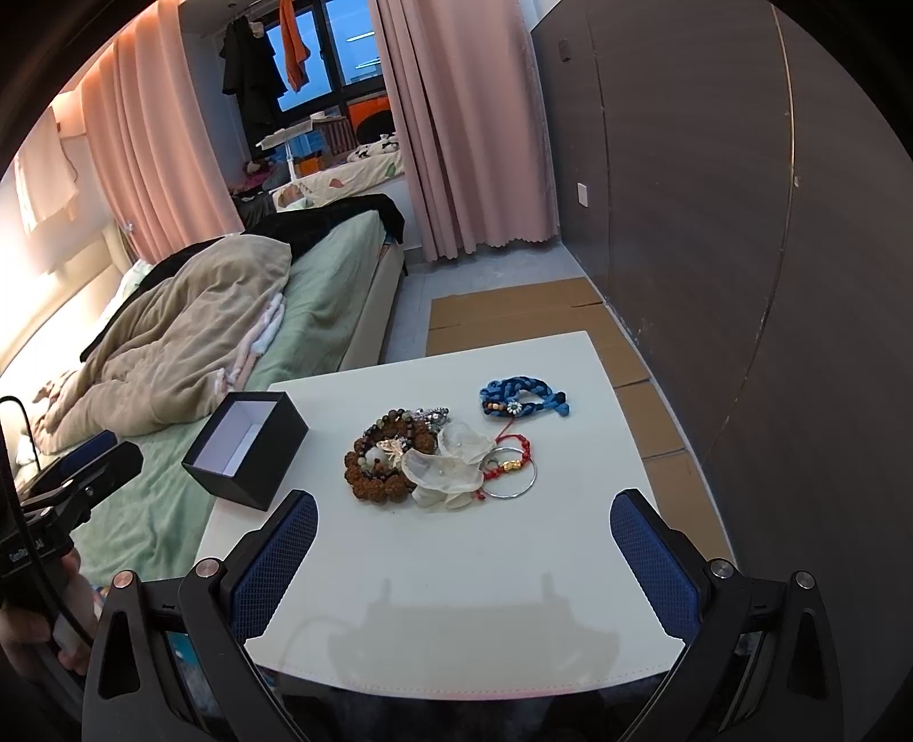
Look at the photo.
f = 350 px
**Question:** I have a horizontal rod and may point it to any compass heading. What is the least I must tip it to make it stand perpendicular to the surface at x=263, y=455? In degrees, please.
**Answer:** 2

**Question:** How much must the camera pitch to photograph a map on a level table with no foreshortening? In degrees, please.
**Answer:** 51

